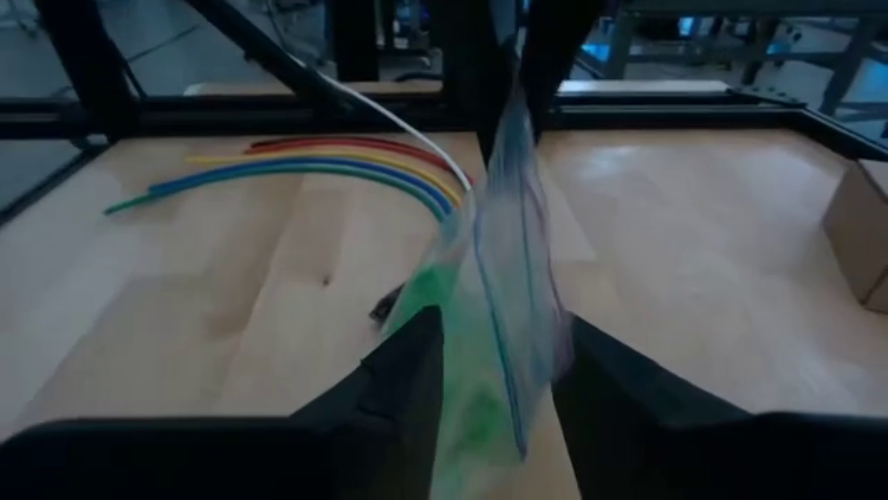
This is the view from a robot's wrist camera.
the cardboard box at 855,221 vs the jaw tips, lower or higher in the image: higher
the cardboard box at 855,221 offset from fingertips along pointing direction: 183 millimetres
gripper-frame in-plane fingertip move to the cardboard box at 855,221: right 253 millimetres, down 27 millimetres
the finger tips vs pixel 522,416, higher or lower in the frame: higher
